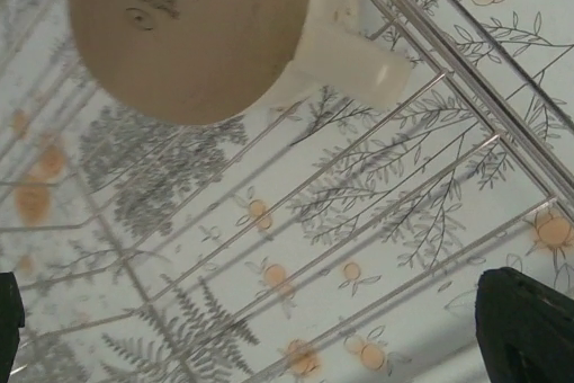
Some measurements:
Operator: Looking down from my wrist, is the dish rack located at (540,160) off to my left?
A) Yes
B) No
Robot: B) No
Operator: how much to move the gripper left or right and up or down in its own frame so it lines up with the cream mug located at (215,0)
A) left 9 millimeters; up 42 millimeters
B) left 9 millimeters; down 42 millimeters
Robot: A) left 9 millimeters; up 42 millimeters
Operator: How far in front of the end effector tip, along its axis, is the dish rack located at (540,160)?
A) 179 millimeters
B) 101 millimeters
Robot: B) 101 millimeters
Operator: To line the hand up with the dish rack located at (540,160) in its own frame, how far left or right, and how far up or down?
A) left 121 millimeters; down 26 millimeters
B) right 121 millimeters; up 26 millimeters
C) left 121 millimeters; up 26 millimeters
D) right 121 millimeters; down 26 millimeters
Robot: D) right 121 millimeters; down 26 millimeters
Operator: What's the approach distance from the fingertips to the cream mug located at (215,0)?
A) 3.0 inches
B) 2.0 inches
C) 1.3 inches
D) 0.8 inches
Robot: A) 3.0 inches
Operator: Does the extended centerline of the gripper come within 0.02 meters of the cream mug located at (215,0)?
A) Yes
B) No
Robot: B) No
